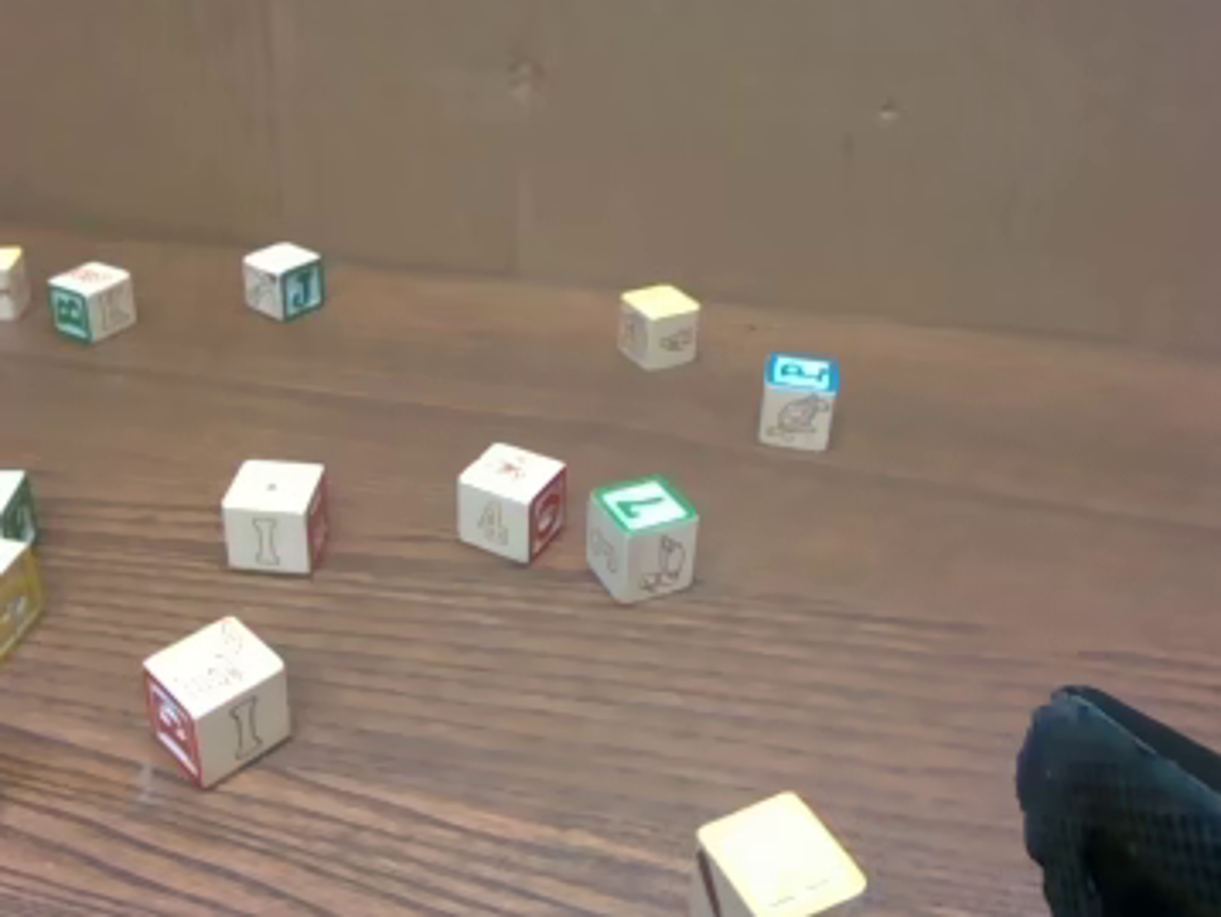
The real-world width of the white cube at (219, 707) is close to 1.6 inches.
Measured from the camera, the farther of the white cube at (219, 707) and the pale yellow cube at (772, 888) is the white cube.
